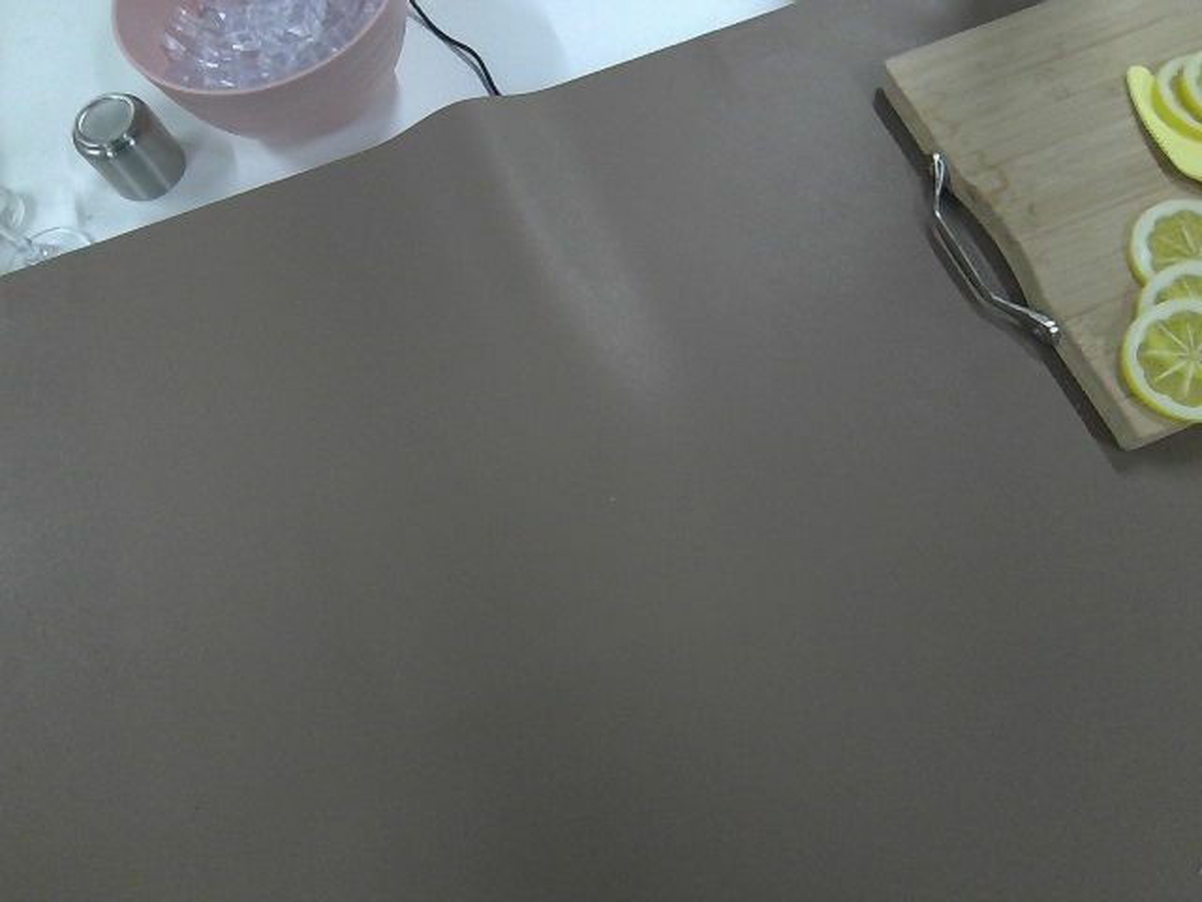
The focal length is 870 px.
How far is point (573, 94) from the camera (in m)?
0.507
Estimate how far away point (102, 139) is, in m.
0.593
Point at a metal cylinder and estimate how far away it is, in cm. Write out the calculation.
Position in the image: (130, 149)
Edge pixels: (99, 174), (158, 119)
Size in pixels = sqrt((158 - 99)**2 + (174 - 119)**2) = 81 px
Real size ~ 5.7 cm
Depth = focal length * real size / size in pixels = 870 * 5.7 / 81 = 61.2 cm
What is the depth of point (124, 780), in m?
0.392
